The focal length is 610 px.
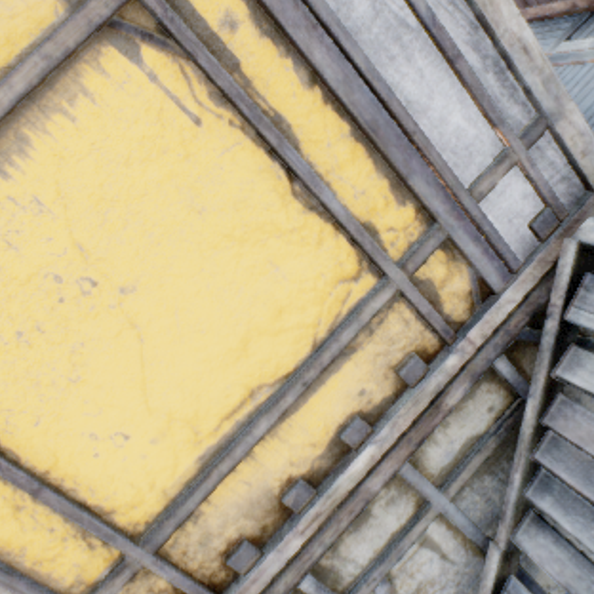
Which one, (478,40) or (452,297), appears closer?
(478,40)

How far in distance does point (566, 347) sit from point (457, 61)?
1.63 meters

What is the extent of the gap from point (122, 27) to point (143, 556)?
7.68 ft

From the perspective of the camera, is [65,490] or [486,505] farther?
[486,505]

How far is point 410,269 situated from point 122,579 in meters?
1.99

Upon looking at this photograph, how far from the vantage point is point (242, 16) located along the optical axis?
2439 millimetres

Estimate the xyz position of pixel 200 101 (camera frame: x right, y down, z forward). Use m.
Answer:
(-0.40, -0.82, 2.48)

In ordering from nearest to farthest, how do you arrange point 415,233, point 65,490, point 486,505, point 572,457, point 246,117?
point 246,117 → point 65,490 → point 415,233 → point 572,457 → point 486,505

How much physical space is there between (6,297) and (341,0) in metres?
1.88

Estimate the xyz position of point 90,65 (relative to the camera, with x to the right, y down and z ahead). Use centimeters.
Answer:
(-80, -90, 230)

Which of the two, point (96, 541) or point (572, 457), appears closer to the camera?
point (96, 541)

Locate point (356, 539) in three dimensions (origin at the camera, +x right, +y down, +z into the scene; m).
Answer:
(0.32, 1.28, 3.38)

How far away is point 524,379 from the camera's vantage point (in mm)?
3451

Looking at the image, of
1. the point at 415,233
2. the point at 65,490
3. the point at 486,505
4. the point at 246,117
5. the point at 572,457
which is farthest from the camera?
the point at 486,505

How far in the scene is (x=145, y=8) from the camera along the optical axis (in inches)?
90.7

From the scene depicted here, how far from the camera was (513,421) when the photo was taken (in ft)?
11.5

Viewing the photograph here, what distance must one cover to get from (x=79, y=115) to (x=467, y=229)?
1911 millimetres

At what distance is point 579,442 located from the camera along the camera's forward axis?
3.13 metres

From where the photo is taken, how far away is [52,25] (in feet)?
7.27

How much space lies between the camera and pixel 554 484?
3.36 m

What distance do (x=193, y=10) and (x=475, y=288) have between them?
196 centimetres

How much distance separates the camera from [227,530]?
3114 millimetres

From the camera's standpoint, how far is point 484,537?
3.67m
